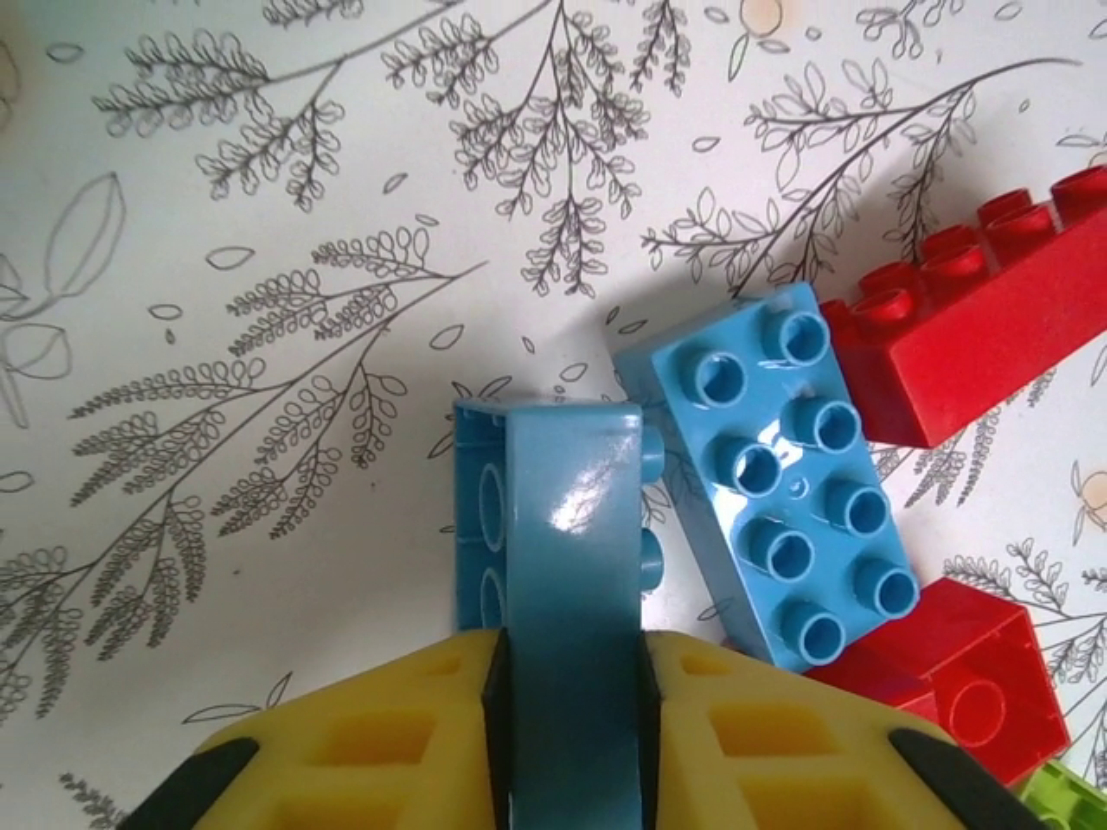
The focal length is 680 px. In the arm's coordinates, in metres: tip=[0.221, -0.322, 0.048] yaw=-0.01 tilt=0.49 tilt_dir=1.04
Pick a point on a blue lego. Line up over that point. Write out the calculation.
Blue lego: pixel (563, 502)
Spot straight below the gripper: (572, 662)
Error right in the image ≈ -0.003 m
Error up in the image ≈ 0.024 m
Image right, in the arm's axes = (cos(yaw), sin(yaw)) = (cos(-0.01), sin(-0.01)) = (1.000, -0.010)
Image up, in the arm's axes = (-sin(yaw), cos(yaw)) = (0.010, 1.000)
Move = error right · image right + error up · image up = -0.003 · (1.000, -0.010) + 0.024 · (0.010, 1.000) = (-0.003, 0.024) m
Goal = tip + move = (0.221, -0.322) + (-0.003, 0.024) = (0.218, -0.298) m
Length of the move = √((-0.003)² + 0.024²) = 0.024 m
Lined up before the move (within 0.02 m)? 0.024 ≥ 0.02, so no
